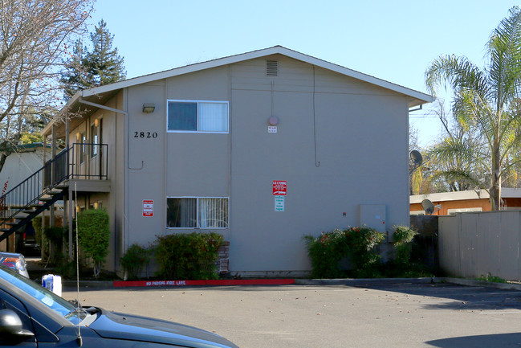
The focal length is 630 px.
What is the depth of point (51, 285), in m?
8.156
